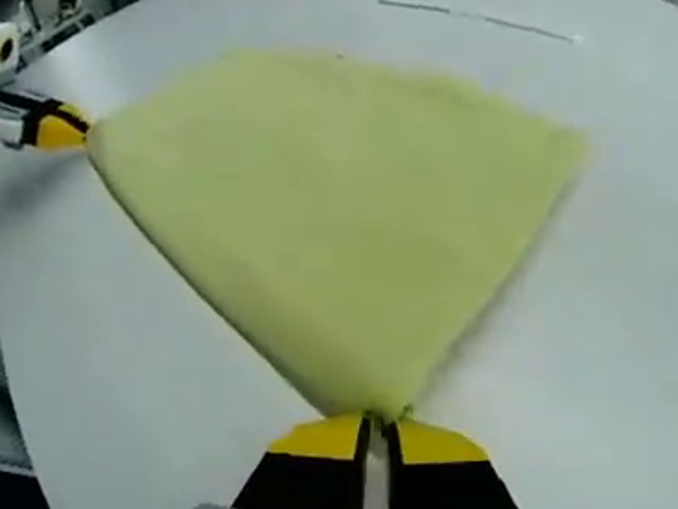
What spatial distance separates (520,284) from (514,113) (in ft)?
0.425

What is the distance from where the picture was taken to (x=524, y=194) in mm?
174

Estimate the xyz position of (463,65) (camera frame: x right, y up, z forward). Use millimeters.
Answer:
(106, 164, 298)

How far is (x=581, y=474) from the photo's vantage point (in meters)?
0.098

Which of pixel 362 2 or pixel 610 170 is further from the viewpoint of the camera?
pixel 362 2

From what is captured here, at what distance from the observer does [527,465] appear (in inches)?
4.18

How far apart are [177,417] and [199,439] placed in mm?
15

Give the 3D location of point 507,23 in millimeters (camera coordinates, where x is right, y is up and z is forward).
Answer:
(195, 273, 371)

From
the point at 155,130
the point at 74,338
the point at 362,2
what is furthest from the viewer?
the point at 362,2

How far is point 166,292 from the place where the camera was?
0.183 metres

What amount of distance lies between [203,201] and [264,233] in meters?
0.055

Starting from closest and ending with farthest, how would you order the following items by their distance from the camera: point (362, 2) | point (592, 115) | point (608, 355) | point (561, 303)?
1. point (608, 355)
2. point (561, 303)
3. point (592, 115)
4. point (362, 2)

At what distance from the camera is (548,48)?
313 millimetres

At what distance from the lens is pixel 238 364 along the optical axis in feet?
0.496

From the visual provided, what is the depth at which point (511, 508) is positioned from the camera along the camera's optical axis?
0.201 ft

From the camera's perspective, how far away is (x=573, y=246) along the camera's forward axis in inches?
6.30

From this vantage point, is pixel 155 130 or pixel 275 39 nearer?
pixel 155 130

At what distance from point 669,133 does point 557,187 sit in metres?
0.146

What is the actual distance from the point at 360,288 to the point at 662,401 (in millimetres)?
132

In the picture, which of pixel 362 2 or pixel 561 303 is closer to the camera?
pixel 561 303

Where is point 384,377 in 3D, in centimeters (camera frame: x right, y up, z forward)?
(1.5, -4.1, 12.7)

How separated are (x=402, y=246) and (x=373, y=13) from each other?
41.7cm

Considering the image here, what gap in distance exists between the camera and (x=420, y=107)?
0.780 ft
